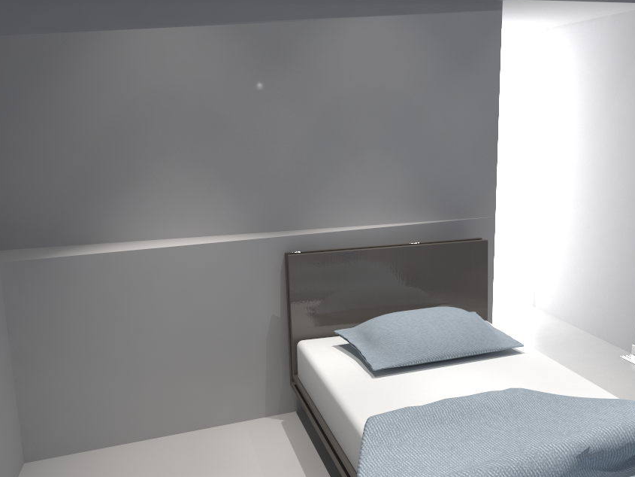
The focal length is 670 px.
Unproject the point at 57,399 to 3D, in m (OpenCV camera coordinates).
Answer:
(-1.14, 0.71, 2.90)

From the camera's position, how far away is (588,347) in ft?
13.5

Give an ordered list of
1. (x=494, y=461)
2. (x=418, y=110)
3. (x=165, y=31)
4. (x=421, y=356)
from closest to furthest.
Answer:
(x=494, y=461) < (x=421, y=356) < (x=165, y=31) < (x=418, y=110)

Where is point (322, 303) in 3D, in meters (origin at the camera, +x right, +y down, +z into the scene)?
(0.03, 0.31, 3.17)

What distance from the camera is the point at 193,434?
10.2 feet

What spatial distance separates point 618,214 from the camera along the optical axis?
13.3ft

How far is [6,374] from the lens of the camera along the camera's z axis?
8.93ft

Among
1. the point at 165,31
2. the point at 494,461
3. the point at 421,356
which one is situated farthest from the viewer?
the point at 165,31

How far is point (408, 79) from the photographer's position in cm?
333

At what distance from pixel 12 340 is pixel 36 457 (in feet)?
1.79

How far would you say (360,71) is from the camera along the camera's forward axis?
3.26 meters

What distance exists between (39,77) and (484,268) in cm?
227

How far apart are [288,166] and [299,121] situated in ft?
0.73

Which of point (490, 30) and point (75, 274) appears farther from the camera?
point (490, 30)

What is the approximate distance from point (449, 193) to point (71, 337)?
6.49ft

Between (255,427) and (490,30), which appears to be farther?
(490,30)

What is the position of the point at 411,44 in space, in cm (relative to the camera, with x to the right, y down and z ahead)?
(46, -96, 330)

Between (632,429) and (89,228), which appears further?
(89,228)

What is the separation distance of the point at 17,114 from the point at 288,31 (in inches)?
49.8

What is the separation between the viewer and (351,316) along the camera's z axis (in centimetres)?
322

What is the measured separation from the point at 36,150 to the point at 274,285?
4.02 feet

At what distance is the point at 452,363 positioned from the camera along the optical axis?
2.79m

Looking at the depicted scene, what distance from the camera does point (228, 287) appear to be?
122 inches
